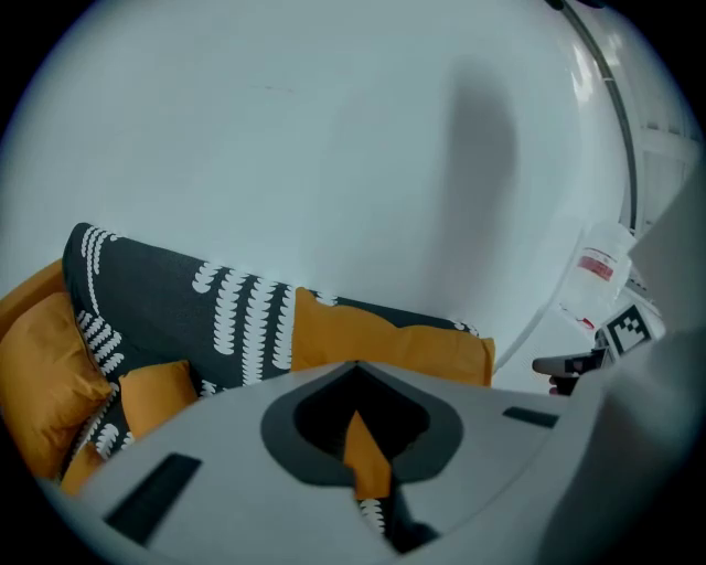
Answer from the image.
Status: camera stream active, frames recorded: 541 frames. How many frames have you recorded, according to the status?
541 frames
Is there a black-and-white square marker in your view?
Yes, there is a black-and-white square marker on the right side.
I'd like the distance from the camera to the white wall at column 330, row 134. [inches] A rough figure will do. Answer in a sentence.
The white wall at column 330, row 134 is at a depth of 8 in.
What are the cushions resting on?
They are resting on a dark sofa or couch with a white pattern.
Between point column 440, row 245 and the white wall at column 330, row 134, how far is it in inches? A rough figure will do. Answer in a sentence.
The 3D distance between the white wall at column 330, row 134 and point column 440, row 245 comes to 11 in.
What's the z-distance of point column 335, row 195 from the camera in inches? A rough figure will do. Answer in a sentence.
In this image, the depth of point column 335, row 195 is roughly 10 in.
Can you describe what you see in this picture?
I see a dark sofa with white leaf-like patterns and mustard-yellow cushions against a pale wall, with part of a gripper in the foreground and a clear container off to the right.
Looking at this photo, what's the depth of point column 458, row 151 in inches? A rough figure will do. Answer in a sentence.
In this image, the depth of point column 458, row 151 is roughly 9 in.
